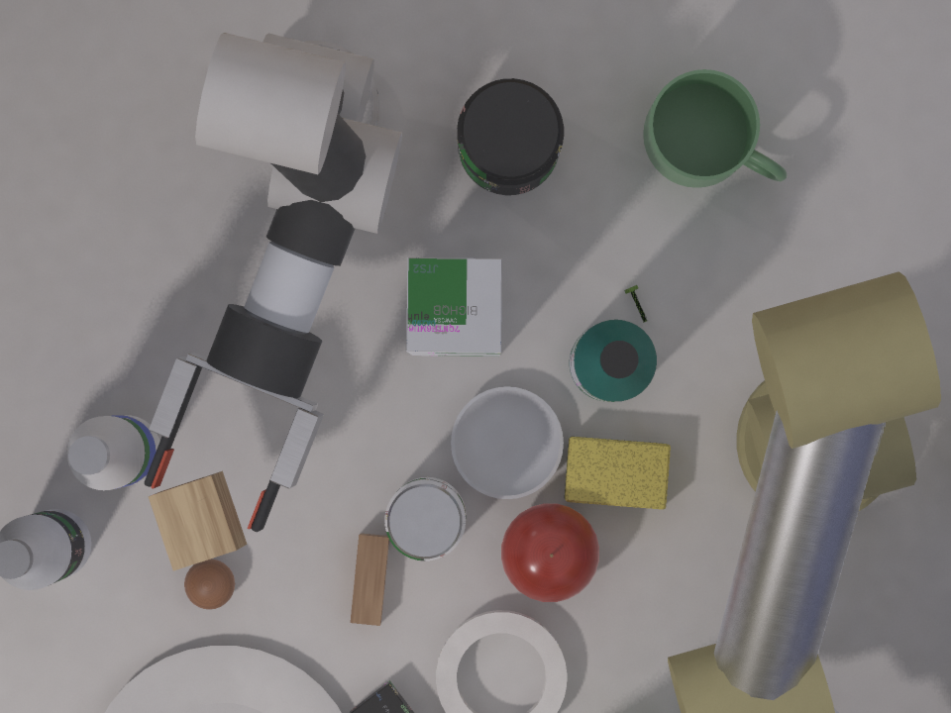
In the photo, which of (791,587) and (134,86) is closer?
(791,587)

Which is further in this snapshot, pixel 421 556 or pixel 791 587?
pixel 421 556

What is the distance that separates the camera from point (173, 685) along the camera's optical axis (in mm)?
2331

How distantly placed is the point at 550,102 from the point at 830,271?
0.308 meters

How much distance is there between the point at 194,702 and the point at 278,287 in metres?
0.402

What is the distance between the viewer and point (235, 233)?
7.706 feet

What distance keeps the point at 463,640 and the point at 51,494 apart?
0.374 meters

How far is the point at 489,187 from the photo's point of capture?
2.299 metres

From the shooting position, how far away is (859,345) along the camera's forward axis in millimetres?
1965

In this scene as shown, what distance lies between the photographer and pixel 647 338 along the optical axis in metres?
2.208

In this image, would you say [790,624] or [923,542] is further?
[923,542]

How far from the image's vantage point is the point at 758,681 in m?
2.124

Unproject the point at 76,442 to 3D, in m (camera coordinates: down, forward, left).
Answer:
(0.066, 2.115, 0.308)

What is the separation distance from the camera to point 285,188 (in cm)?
214.3

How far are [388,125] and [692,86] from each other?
0.263 metres

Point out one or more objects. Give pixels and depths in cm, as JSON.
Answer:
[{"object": "jar", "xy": [425, 519], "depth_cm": 222.9}, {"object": "bowl", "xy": [506, 443], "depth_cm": 234.2}]

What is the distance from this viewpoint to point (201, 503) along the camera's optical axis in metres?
2.183

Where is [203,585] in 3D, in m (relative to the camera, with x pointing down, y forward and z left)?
(0.193, 2.301, 0.228)
